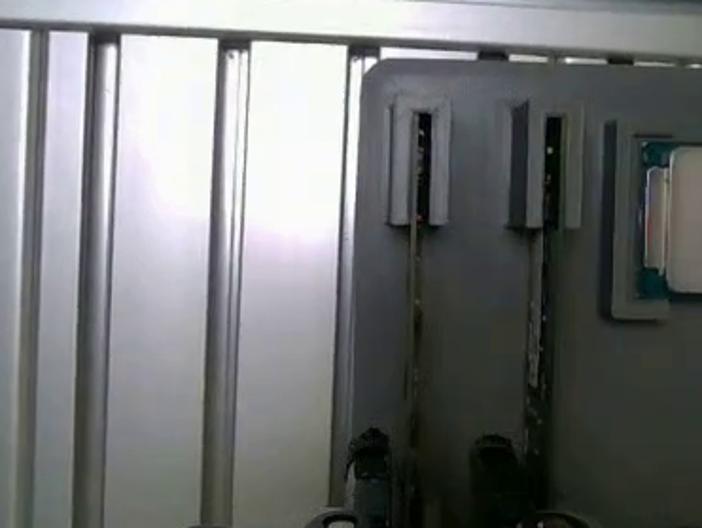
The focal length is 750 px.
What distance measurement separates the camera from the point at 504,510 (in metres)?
0.12

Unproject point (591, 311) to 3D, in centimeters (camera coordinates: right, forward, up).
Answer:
(7.1, 21.9, -1.4)

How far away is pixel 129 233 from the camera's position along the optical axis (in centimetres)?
22.6

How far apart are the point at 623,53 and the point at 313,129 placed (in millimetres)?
98

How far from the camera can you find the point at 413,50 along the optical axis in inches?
8.81

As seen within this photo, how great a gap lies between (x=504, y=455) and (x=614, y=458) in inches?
3.55

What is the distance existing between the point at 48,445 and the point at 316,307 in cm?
9.2

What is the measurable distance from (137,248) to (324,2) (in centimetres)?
9.3

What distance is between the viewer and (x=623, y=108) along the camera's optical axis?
8.47 inches

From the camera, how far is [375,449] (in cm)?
15.4

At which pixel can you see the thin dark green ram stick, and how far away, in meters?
[417,328], 0.218 meters

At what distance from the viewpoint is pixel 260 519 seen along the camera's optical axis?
231mm

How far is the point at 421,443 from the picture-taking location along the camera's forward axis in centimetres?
22.0

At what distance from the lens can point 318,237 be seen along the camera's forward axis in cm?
22.7

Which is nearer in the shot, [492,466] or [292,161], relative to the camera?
[492,466]

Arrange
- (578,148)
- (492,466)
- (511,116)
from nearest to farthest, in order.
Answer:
(492,466) < (578,148) < (511,116)

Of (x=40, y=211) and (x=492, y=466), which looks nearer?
(x=492, y=466)

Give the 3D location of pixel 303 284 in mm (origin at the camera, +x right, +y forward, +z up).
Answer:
(-14, 227, -6)
